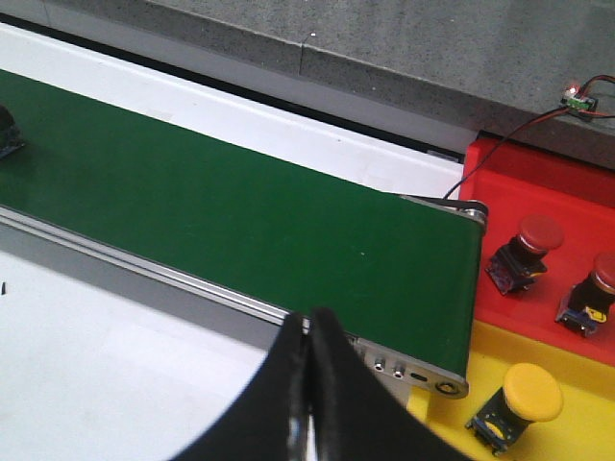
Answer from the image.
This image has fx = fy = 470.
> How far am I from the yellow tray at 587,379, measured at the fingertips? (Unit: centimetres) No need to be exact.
about 37 cm
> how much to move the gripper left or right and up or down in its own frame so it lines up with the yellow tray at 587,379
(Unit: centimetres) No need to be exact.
right 22 cm, down 19 cm
